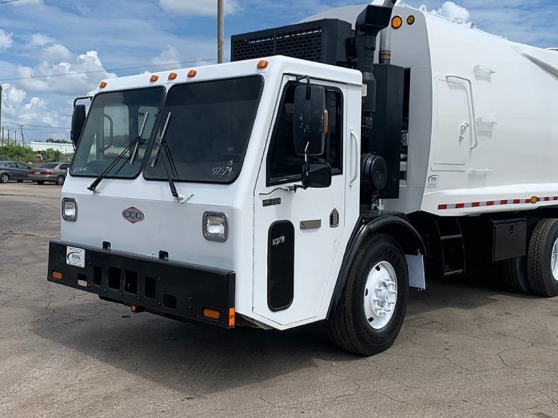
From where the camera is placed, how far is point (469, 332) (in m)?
6.71

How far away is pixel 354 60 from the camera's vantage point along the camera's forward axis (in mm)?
5848

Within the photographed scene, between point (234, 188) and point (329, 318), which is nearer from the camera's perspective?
point (234, 188)

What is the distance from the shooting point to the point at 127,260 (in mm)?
5089

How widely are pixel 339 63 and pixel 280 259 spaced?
6.64 feet

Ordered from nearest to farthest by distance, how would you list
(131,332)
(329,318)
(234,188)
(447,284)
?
(234,188) < (329,318) < (131,332) < (447,284)

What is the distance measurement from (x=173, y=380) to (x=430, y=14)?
4158 millimetres

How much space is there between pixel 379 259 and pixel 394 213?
0.55 metres

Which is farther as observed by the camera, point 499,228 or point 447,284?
point 447,284

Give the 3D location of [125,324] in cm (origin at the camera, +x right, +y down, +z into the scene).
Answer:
(-159, 120, 672)

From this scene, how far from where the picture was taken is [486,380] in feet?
17.1

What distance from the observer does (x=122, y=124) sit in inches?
219

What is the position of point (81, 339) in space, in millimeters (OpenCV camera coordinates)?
(-1894, 1246, 6227)

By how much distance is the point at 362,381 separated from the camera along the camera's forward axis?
511 cm

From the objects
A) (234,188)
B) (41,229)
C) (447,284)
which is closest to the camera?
(234,188)

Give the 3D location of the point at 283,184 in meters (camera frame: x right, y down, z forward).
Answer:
(0.03, -0.18, 4.71)

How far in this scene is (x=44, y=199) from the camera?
27042mm

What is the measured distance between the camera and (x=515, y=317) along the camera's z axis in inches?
293

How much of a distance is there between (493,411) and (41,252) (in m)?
9.36

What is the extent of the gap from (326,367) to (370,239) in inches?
45.4

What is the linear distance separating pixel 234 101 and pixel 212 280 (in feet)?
4.45

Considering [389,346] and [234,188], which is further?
[389,346]

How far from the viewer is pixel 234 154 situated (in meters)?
4.67
